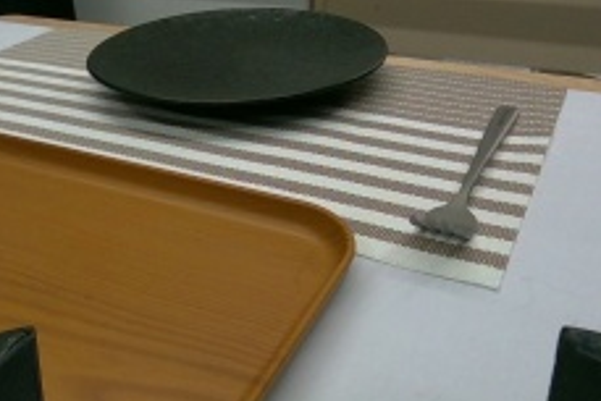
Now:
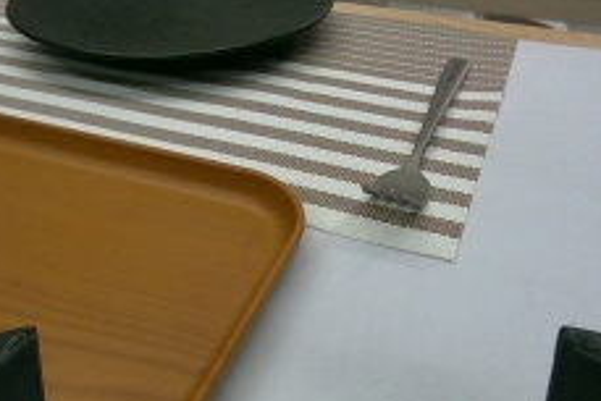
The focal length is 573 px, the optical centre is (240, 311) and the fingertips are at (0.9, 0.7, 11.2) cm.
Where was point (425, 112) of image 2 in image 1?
[473, 155]
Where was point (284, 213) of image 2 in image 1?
[336, 242]
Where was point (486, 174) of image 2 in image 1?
[533, 211]
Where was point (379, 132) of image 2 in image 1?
[428, 172]
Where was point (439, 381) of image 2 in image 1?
[480, 398]
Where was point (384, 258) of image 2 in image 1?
[431, 285]
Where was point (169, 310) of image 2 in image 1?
[226, 324]
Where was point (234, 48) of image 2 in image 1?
[293, 95]
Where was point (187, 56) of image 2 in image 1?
[249, 102]
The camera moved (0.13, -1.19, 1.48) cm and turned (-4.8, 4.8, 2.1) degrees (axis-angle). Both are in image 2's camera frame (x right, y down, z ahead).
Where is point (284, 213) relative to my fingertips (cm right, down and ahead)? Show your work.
Match in image 1: (336, 242)
Lens distortion: small
With the camera's turn undone = (336, 242) rotated by (4.8, -4.8, -2.1) degrees = (285, 191)
Disparity in y = 191 − 213 = -22 px
Pixels from centre = 191 − 311 = -120 px
Depth = (focal length × move down − pixels from centre × move ahead) / disparity = (573 × (-1.19) − (-120) × 1.48) / (-22) = (-681.87 − (-177.6)) / (-22) = -504.27 / (-22) = 22.9 cm
Right of the camera = (x − centre x) × depth / focal length = (284 − 240) × 22.9 / 573 = 1.8 cm
Down from the camera = (y − centre y) × depth / focal length = (213 − 311) × 22.9 / 573 = -3.9 cm
Offset = (right, down, depth) − fingertips = (1.8, -3.9, 22.9) − (0.9, 0.7, 11.2) = (0.9, -4.6, 11.7) cm
Between the fingers? no
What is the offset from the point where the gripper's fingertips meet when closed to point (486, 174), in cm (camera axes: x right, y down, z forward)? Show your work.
Match in image 1: (533, 211)
Lens distortion: small
With the camera's turn undone = (533, 211) rotated by (4.8, -4.8, -2.1) degrees = (475, 156)
Disparity in y = 156 − 174 = -18 px
Pixels from centre = 156 − 311 = -155 px
Depth = (focal length × move down − pixels from centre × move ahead) / disparity = (573 × (-1.19) − (-155) × 1.48) / (-18) = (-681.87 − (-229.4)) / (-18) = -452.47 / (-18) = 25.1 cm
Right of the camera = (x − centre x) × depth / focal length = (486 − 240) × 25.1 / 573 = 10.8 cm
Down from the camera = (y − centre y) × depth / focal length = (174 − 311) × 25.1 / 573 = -6.0 cm
Offset = (right, down, depth) − fingertips = (10.8, -6.0, 25.1) − (0.9, 0.7, 11.2) = (9.9, -6.7, 13.9) cm
Between the fingers? no
